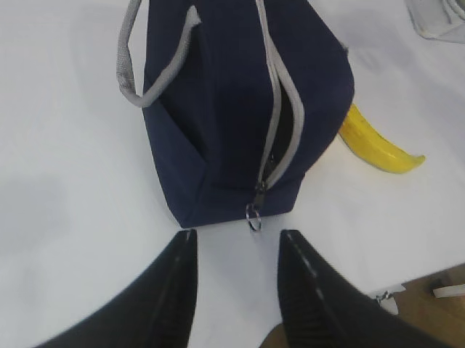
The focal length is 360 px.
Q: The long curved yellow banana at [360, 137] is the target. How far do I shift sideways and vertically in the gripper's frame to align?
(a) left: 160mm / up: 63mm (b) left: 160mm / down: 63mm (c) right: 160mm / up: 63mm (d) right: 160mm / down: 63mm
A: d
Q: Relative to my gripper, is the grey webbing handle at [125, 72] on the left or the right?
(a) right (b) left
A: b
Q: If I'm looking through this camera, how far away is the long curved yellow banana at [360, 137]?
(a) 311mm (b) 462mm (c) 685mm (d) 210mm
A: b
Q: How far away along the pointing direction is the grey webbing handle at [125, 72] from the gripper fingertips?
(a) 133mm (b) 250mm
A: b
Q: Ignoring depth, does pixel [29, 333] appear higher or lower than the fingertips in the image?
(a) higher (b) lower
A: b
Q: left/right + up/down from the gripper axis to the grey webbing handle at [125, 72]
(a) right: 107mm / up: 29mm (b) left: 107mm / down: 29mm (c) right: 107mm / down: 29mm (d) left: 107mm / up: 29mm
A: d
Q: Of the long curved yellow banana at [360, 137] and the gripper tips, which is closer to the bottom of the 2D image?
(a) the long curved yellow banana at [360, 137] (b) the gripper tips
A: b
